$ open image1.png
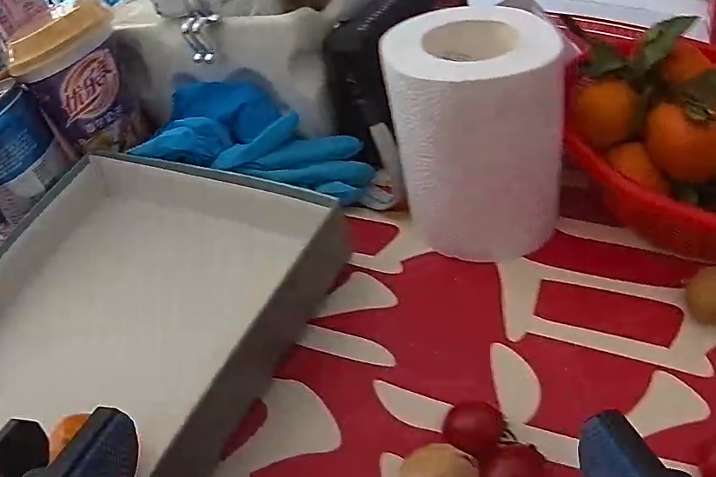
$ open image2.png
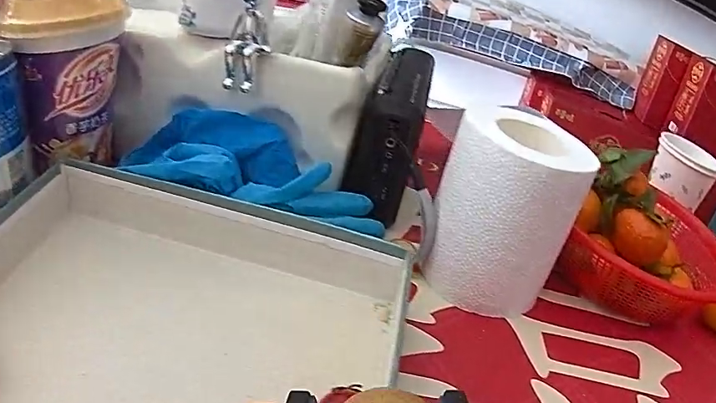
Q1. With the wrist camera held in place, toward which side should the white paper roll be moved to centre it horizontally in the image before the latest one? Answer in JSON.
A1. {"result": "left"}

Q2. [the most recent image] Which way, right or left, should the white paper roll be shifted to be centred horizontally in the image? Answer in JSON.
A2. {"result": "left"}

